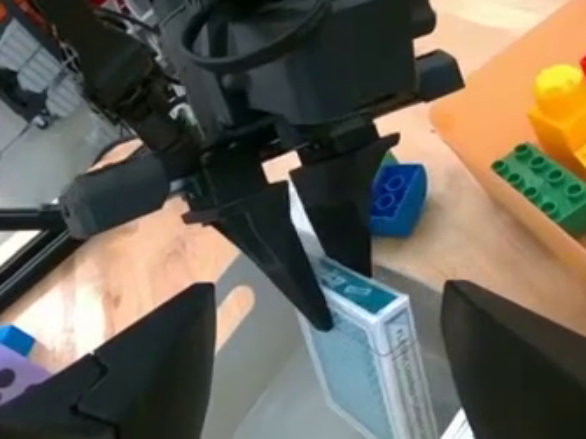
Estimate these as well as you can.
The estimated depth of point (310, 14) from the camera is 171 millimeters.
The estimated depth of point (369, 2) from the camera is 176 millimeters.
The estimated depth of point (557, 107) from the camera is 312 millimeters.
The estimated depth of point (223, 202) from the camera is 216 millimeters.
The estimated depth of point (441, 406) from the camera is 287 millimeters.
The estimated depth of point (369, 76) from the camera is 182 millimeters.
